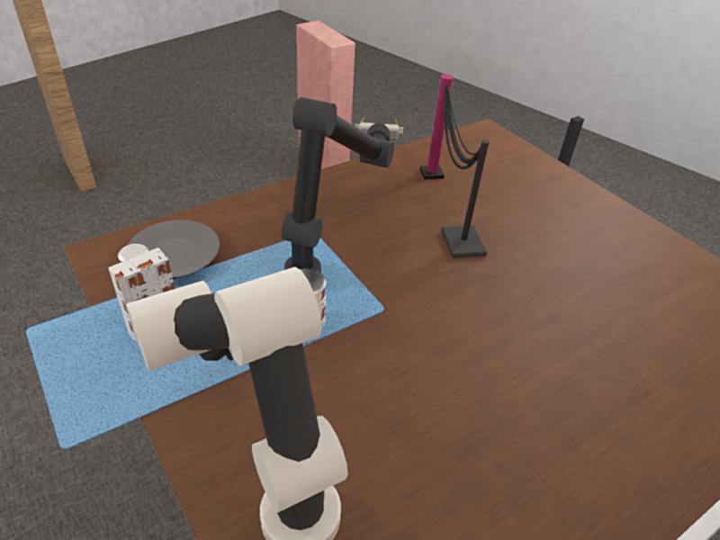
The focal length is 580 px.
Prompt: depth from camera for the plate at (x=181, y=244)
Answer in m.
Response: 1.28

Prompt: What's the camera's distance to the spot at (x=308, y=211) (m)?
Response: 1.11

Prompt: Range to the spot at (x=438, y=97) (m)?
Response: 1.41

Prompt: Which is nearest the camera out of the spot at (x=342, y=274) and the spot at (x=4, y=370)?
Response: spot at (x=342, y=274)

Prompt: What depth does the camera see the spot at (x=175, y=240) at (m)?
Response: 1.29

Prompt: The spot at (x=324, y=456) — depth (m)?
Response: 0.71

Prompt: How far does the plate at (x=181, y=244) sit from the spot at (x=342, y=274) (m)?
Response: 0.37

